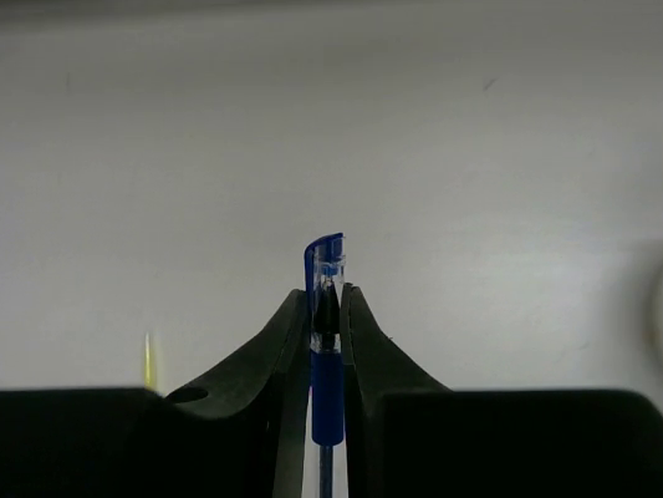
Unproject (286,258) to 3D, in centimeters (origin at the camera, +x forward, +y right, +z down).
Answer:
(37.5, -3.4, 0.7)

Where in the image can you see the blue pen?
(327, 397)

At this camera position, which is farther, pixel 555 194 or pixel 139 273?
pixel 139 273

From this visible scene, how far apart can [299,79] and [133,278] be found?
211 mm

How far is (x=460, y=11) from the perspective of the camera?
0.396 meters

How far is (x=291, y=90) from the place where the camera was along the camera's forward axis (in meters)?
0.408

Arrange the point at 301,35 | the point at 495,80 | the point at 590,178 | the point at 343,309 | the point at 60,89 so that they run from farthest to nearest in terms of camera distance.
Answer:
1. the point at 60,89
2. the point at 301,35
3. the point at 495,80
4. the point at 590,178
5. the point at 343,309

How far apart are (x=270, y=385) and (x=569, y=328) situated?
0.302 m

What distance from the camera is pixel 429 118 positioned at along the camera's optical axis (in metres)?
0.379

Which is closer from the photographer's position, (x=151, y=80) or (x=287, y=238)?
(x=287, y=238)

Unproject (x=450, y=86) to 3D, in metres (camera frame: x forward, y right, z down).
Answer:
(0.383, 0.095, -0.129)

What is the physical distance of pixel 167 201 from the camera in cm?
40.6

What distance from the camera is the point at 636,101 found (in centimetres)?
35.3

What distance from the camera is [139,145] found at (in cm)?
42.4

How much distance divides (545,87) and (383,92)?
12.5 cm

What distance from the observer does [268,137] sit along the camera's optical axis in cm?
40.2

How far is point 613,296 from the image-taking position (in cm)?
32.6

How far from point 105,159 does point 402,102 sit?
0.259 m
